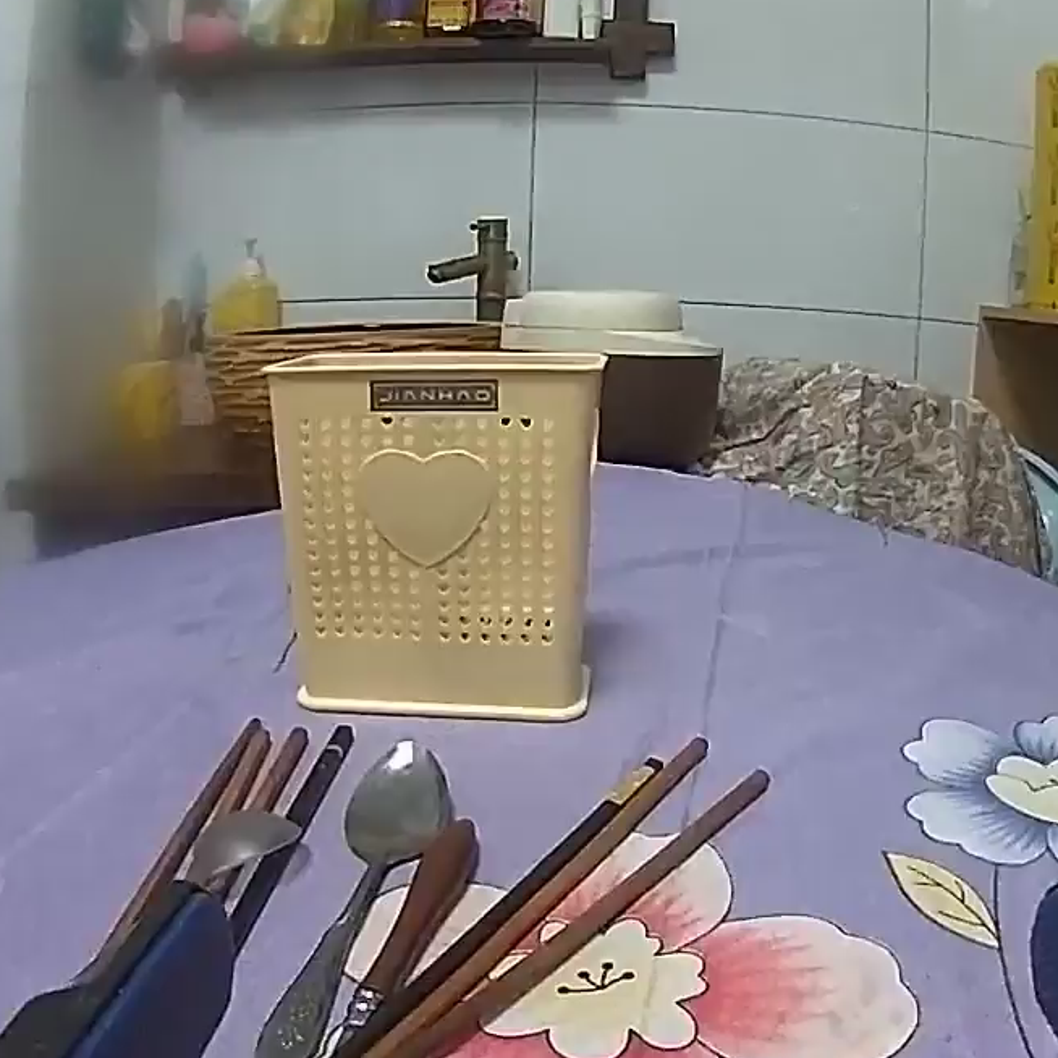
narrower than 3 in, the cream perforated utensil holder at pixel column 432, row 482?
no

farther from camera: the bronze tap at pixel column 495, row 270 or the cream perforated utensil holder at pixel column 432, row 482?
the bronze tap

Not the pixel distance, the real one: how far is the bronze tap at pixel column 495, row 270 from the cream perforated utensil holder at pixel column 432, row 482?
1.011 m

